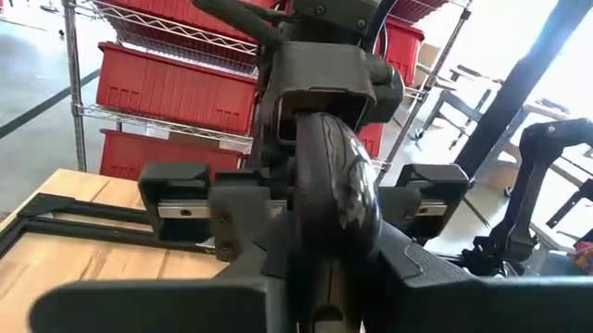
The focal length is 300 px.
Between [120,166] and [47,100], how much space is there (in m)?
1.448

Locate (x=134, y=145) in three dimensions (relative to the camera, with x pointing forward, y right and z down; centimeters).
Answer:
(113.7, -62.5, -8.9)

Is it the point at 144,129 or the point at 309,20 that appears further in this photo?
the point at 144,129

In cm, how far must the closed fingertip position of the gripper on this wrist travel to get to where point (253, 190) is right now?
6.4

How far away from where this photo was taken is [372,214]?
2.79 inches

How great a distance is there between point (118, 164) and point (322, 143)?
1.288 m

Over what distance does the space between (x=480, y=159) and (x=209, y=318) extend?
0.642 meters

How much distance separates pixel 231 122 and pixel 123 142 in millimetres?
432

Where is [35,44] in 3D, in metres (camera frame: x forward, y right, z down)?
(2.775, -2.459, -1.162)

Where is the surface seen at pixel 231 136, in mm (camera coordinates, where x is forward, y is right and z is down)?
(1090, -245, -118)

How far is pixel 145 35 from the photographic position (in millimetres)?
887

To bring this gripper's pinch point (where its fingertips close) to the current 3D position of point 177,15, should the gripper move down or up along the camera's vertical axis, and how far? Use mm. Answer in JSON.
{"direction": "up", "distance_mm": 429}

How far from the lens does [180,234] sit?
0.182 metres

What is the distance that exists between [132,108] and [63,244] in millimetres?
610

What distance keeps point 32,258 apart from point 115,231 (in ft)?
0.389

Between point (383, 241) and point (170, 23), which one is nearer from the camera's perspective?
point (383, 241)

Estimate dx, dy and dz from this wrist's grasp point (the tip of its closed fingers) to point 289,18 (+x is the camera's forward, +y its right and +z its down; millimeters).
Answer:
(91, -16, -120)

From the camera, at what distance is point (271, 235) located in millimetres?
79

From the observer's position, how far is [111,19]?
2.709ft

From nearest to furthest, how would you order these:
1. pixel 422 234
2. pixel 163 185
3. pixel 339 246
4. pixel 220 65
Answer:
pixel 339 246 → pixel 163 185 → pixel 422 234 → pixel 220 65

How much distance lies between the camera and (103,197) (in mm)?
613

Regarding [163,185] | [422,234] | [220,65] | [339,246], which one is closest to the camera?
[339,246]

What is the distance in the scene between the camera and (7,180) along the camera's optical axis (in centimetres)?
137.2

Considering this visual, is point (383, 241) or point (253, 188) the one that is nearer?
point (383, 241)

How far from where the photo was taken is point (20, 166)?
1471mm

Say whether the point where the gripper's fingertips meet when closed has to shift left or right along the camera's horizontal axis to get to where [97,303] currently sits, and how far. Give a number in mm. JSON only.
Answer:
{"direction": "left", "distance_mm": 34}

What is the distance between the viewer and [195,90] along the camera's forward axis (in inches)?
40.03
